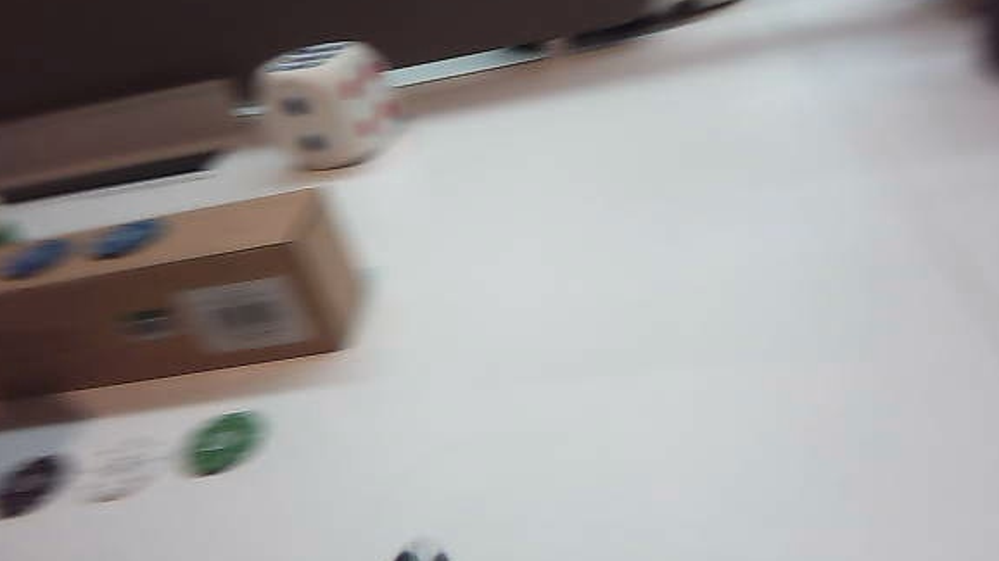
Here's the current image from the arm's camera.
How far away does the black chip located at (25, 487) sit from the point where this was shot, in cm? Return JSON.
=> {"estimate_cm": 38}
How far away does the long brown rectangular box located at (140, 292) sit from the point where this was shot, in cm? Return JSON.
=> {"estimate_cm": 40}
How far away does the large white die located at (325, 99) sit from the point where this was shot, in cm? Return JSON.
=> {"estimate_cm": 60}
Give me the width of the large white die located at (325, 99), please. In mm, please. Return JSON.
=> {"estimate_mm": 109}
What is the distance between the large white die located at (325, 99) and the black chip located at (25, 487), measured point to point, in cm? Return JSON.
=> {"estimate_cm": 34}
